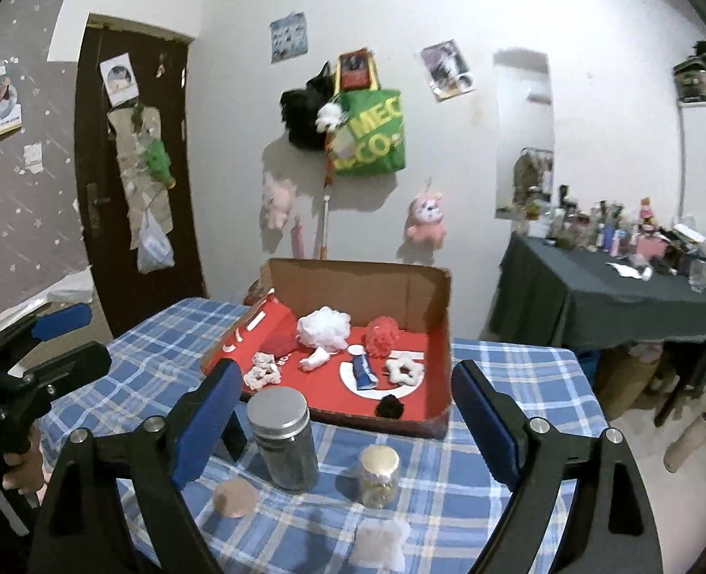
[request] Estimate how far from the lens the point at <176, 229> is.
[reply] The camera is 5 feet from the point at <176, 229>.
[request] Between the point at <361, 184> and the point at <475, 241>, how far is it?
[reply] Estimated: 2 feet.
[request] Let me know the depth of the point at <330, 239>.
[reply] It's 5 feet away.
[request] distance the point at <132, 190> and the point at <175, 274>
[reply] Roughly 2 feet in a straight line.
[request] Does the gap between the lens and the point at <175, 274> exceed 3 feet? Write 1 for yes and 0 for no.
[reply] 1
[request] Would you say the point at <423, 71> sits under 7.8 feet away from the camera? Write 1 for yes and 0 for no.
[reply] 1
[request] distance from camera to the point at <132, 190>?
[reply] The depth is 4 feet.
